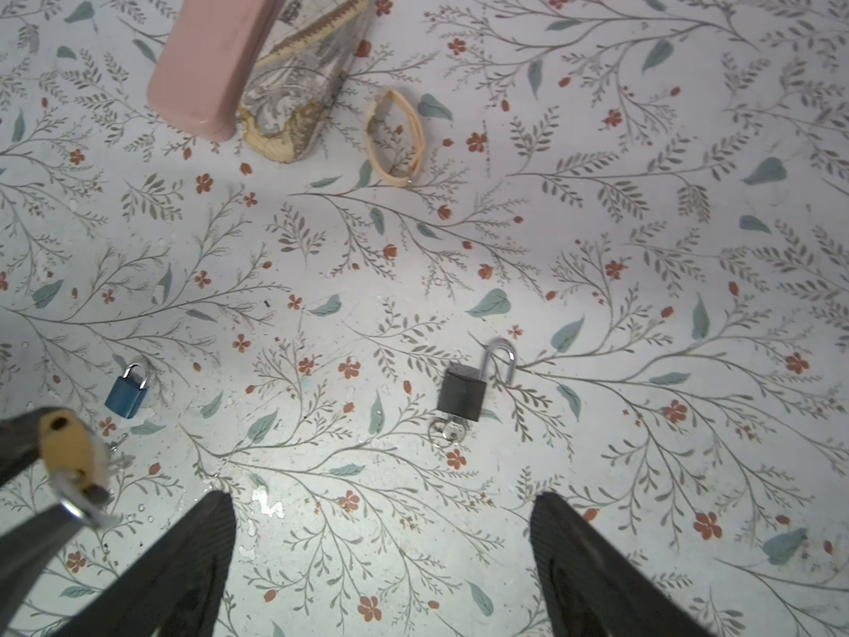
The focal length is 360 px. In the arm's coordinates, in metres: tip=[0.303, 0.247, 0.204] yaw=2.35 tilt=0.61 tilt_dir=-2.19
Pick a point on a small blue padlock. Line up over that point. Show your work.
Small blue padlock: at (128, 392)
Where the gripper would land: (410, 412)
Gap right in the picture ~ -0.231 m
Gap up in the picture ~ 0.016 m
Picture right, in the arm's axes = (cos(yaw), sin(yaw)) = (cos(2.35), sin(2.35)) = (-0.703, 0.711)
Picture up, in the arm's axes = (-sin(yaw), cos(yaw)) = (-0.711, -0.703)
Move = gap right * picture right + gap up * picture up = -0.231 * (-0.703, 0.711) + 0.016 * (-0.711, -0.703) = (0.151, -0.175) m
New position = tip + move = (0.303, 0.247) + (0.151, -0.175) = (0.454, 0.072) m
Length of the move = sqrt(0.151**2 + (-0.175)**2) = 0.231 m
Lined up before moving (within 0.02 m)? 0.231 >= 0.02, so no
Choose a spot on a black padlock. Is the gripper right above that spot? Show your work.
Black padlock: at (463, 394)
Where the gripper would land: (410, 412)
Gap right in the picture ~ 0.040 m
Gap up in the picture ~ 0.014 m
Picture right, in the arm's axes = (cos(yaw), sin(yaw)) = (cos(2.35), sin(2.35)) = (-0.703, 0.711)
Picture up, in the arm's axes = (-sin(yaw), cos(yaw)) = (-0.711, -0.703)
Move = gap right * picture right + gap up * picture up = 0.040 * (-0.703, 0.711) + 0.014 * (-0.711, -0.703) = (-0.038, 0.019) m
New position = tip + move = (0.303, 0.247) + (-0.038, 0.019) = (0.265, 0.266) m
Length of the move = sqrt((-0.038)**2 + 0.019**2) = 0.042 m
Lined up (within 0.02 m)? 0.042 >= 0.02, so no
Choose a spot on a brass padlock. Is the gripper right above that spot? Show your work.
Brass padlock: at (68, 449)
Where the gripper would land: (410, 412)
Gap right in the picture ~ -0.098 m
Gap up in the picture ~ 0.014 m, ignoring height (the point only appears below the landing spot because of the viewpoint)
Picture right, in the arm's axes = (cos(yaw), sin(yaw)) = (cos(2.35), sin(2.35)) = (-0.703, 0.711)
Picture up, in the arm's axes = (-sin(yaw), cos(yaw)) = (-0.711, -0.703)
Move = gap right * picture right + gap up * picture up = -0.098 * (-0.703, 0.711) + 0.014 * (-0.711, -0.703) = (0.059, -0.080) m
New position = tip + move = (0.303, 0.247) + (0.059, -0.080) = (0.362, 0.167) m
Length of the move = sqrt(0.059**2 + (-0.080)**2) = 0.099 m
Lined up (within 0.02 m)? 0.099 >= 0.02, so no
